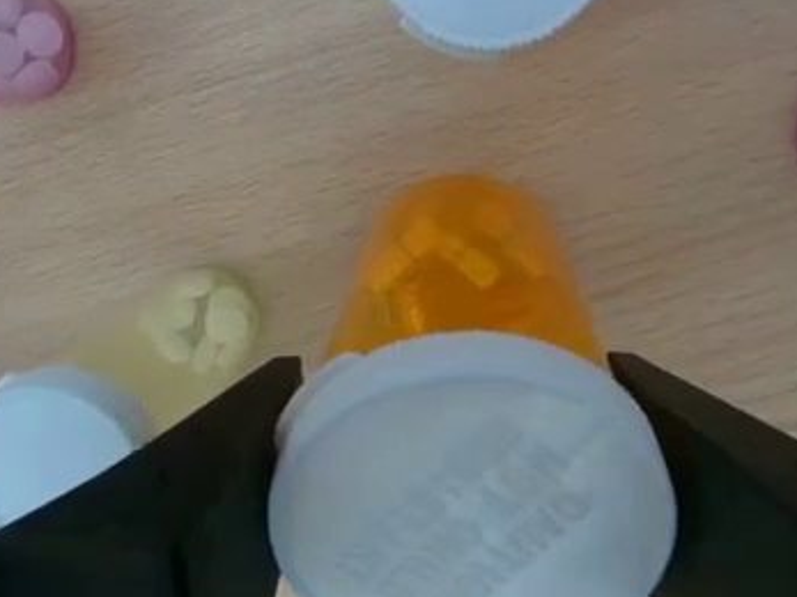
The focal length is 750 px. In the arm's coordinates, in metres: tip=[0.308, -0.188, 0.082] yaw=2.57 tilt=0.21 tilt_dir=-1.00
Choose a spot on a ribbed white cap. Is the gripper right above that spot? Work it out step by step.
Ribbed white cap: pixel (469, 476)
Where the gripper would land: (455, 389)
Error right in the picture ≈ 0.005 m
Error up in the picture ≈ 0.005 m (measured in the arm's xy plane; from this camera angle, the point appears below the landing spot)
Picture right, in the arm's axes = (cos(yaw), sin(yaw)) = (cos(2.57), sin(2.57)) = (-0.841, 0.541)
Picture up, in the arm's axes = (-sin(yaw), cos(yaw)) = (-0.541, -0.841)
Move = error right × picture right + error up × picture up = 0.005 × (-0.841, 0.541) + 0.005 × (-0.541, -0.841) = (-0.007, -0.001) m
Goal = tip + move = (0.308, -0.188) + (-0.007, -0.001) = (0.301, -0.189) m
Length of the move = √((-0.007)² + (-0.001)²) = 0.007 m
Lined up (within 0.02 m)? 0.007 < 0.02, so yes
